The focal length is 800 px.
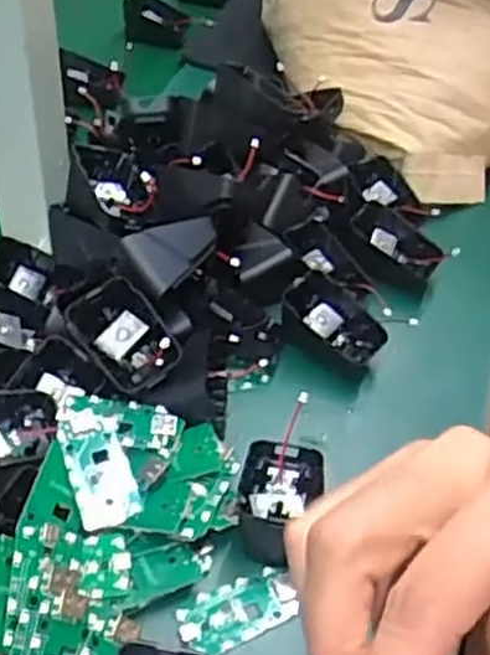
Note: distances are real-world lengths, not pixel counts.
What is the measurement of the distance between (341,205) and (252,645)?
1.122ft

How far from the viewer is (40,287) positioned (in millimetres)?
547

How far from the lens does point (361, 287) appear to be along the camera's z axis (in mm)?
573

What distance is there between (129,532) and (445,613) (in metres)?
0.26

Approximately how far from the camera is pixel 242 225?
1.849ft

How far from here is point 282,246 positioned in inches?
21.72

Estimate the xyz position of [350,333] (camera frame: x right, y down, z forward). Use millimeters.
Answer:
(71, 4, 543)

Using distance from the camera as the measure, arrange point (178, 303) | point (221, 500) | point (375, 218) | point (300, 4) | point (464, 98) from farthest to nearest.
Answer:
1. point (300, 4)
2. point (464, 98)
3. point (375, 218)
4. point (178, 303)
5. point (221, 500)

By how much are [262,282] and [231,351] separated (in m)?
0.07

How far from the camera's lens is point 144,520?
1.335 feet

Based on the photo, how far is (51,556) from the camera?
386 millimetres

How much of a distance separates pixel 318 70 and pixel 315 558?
2.023 ft

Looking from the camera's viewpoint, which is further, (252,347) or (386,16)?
(386,16)

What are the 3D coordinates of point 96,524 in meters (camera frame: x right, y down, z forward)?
(-0.077, 0.102, 0.408)

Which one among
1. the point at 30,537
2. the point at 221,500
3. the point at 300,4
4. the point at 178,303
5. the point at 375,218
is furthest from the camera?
the point at 300,4

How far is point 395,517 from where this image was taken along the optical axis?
0.643ft

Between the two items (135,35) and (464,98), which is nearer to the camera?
(464,98)

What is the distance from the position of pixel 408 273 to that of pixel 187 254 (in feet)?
0.61

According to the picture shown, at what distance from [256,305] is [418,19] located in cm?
32.2

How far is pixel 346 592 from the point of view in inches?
7.44

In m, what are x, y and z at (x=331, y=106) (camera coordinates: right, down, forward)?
(0.071, -0.181, 0.665)

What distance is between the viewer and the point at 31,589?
1.213 ft

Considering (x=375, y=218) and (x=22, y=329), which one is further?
(x=375, y=218)
